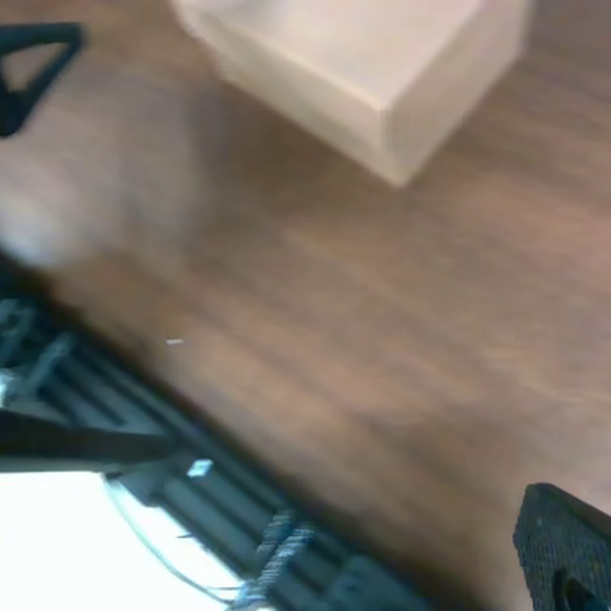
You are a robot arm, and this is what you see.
### In the approach direction, what's the distance between the fingertips and the small white box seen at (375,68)? No need to be exact. Don't use digits.
Two hundred seventy-one millimetres

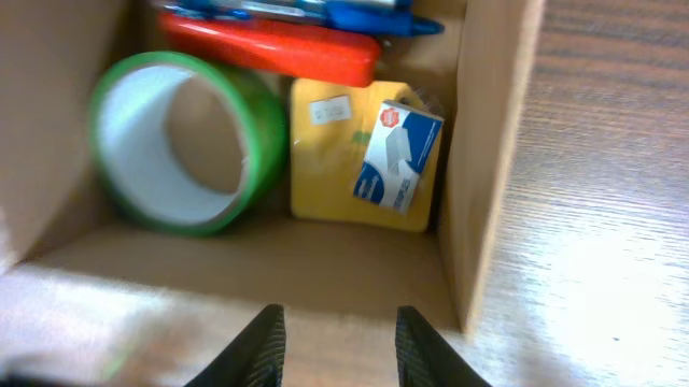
### In the approach direction, what's the distance between the fingertips and the box seen at (103,280)? No need to be exact. Don't use digits.
Forty-two millimetres

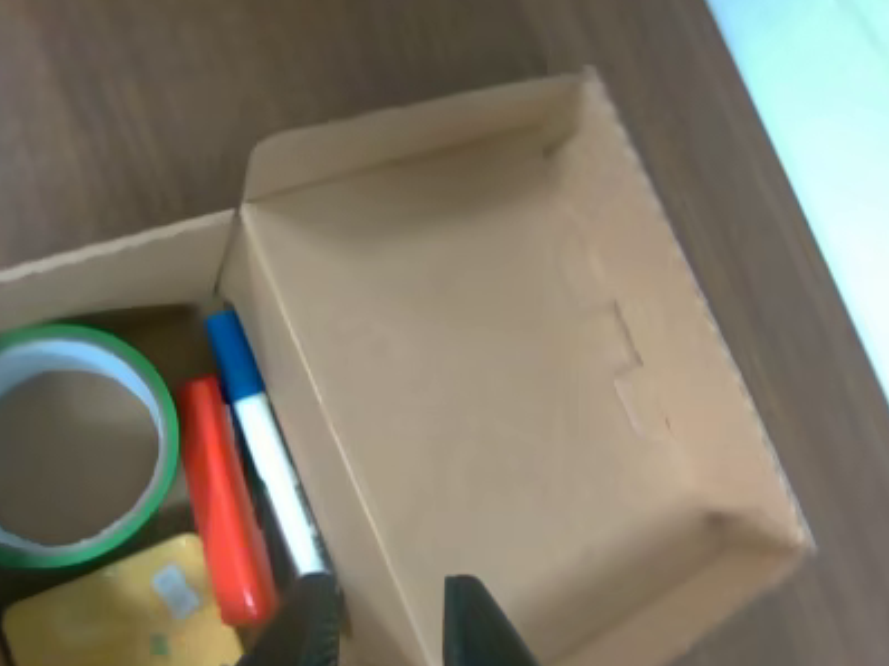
### In the approach direction, what's the distance between the fingertips and the box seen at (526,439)? No need to be exact. Don't use digits.
One hundred sixty-two millimetres

